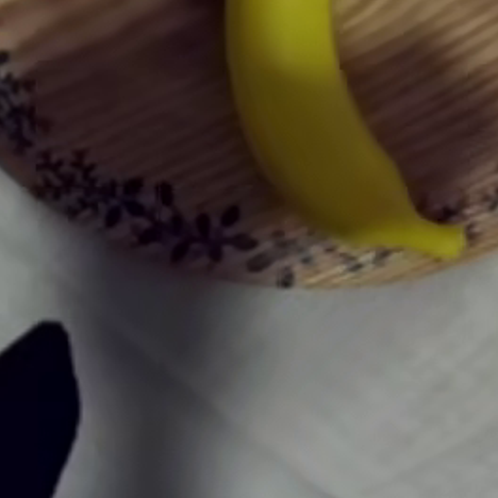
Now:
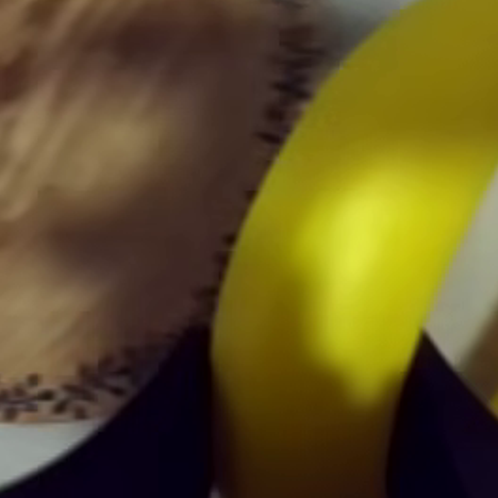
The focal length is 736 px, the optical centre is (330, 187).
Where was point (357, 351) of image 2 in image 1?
moved
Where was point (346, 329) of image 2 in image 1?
moved
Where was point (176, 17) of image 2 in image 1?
out of view
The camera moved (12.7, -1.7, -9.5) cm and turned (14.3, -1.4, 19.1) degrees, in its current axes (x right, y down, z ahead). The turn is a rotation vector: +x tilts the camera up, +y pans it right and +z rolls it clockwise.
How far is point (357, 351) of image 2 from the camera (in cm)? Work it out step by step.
Same point in image 1: it moved, so can't triangulate
Estimated depth ≈ 9.9 cm
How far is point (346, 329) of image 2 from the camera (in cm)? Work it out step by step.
Same point in image 1: it moved, so can't triangulate
Estimated depth ≈ 9.8 cm
